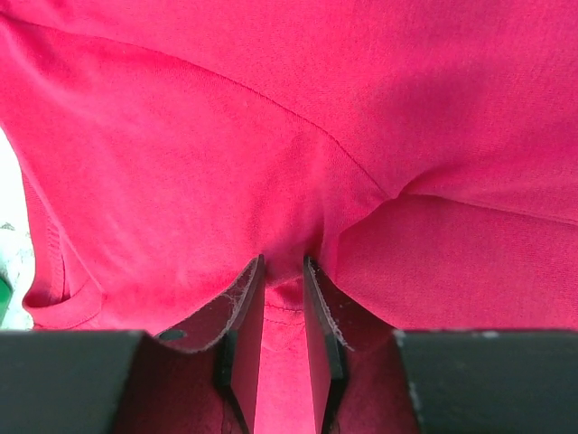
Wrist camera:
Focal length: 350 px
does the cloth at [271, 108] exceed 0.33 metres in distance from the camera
no
